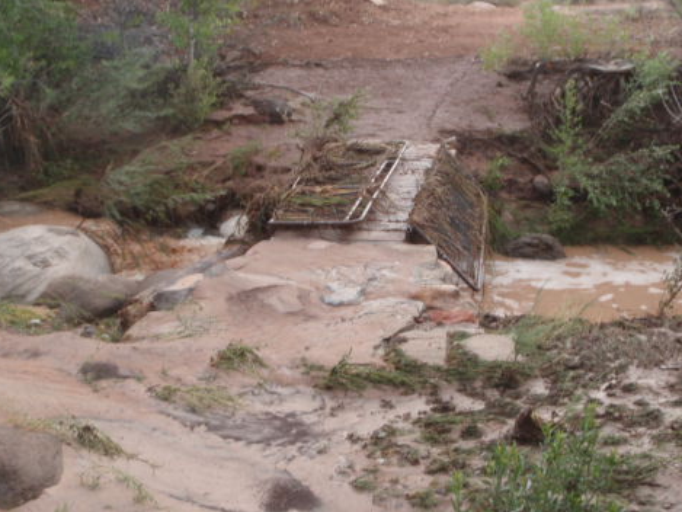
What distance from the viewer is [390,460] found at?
3.73m

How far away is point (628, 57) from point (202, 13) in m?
5.87

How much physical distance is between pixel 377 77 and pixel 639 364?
969cm

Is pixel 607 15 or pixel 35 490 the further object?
pixel 607 15

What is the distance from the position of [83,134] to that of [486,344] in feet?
26.2

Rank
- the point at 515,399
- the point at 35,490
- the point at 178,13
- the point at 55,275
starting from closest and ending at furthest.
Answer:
the point at 35,490 < the point at 515,399 < the point at 55,275 < the point at 178,13

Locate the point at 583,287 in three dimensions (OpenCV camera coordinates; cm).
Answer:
(238, 31, 857)

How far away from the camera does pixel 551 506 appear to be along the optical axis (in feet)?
7.55

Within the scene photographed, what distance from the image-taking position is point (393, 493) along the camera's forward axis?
133 inches

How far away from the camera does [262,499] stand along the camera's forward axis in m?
3.37

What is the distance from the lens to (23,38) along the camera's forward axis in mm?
10753

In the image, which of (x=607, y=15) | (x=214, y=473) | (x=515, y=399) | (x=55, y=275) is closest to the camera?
(x=214, y=473)

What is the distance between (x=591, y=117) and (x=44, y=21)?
6920mm

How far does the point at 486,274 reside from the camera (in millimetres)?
8670

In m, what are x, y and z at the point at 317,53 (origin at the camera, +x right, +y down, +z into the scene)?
(-0.39, -3.39, 14.73)

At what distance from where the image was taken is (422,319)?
5752 mm

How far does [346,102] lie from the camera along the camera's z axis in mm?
10024

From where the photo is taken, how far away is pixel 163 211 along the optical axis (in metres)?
9.86

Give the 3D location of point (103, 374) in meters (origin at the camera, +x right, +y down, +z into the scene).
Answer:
(-1.24, 0.62, 4.60)

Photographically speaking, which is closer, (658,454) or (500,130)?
(658,454)

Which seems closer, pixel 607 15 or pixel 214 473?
pixel 214 473

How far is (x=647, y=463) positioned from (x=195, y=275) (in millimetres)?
3946

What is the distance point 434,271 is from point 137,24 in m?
8.03
